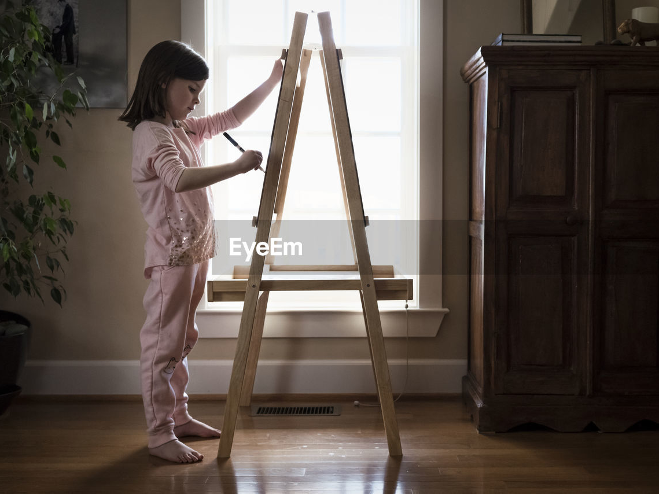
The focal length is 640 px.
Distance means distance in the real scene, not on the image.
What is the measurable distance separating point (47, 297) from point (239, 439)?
117 cm

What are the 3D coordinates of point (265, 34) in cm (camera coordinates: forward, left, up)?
(295, 29, 98)

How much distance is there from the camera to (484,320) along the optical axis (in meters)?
2.50

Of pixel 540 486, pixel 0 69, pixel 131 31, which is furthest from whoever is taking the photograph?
pixel 131 31

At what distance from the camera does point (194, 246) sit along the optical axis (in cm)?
222

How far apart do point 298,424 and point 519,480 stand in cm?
91

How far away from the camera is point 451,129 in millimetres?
2871

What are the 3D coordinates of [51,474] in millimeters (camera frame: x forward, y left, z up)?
(2071, 904, -738)

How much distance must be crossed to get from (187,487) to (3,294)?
4.85ft

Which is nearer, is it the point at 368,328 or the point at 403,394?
the point at 368,328

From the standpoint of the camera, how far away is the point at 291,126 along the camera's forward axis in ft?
7.76

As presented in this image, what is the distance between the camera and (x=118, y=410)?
2758 millimetres

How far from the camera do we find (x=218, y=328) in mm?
2882

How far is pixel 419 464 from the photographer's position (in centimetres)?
216

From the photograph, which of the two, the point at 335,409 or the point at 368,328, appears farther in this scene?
the point at 335,409

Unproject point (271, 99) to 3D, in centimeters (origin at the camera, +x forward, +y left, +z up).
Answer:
(297, 27, 69)

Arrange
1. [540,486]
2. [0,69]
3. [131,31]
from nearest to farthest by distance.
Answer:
[540,486], [0,69], [131,31]

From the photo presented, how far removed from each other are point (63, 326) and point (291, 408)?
3.62 ft

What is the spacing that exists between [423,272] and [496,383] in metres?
0.62

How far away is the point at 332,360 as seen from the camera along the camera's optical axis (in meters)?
2.93

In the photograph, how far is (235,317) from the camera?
2.88 m

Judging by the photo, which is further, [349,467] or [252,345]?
[252,345]

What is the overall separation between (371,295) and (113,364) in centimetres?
139
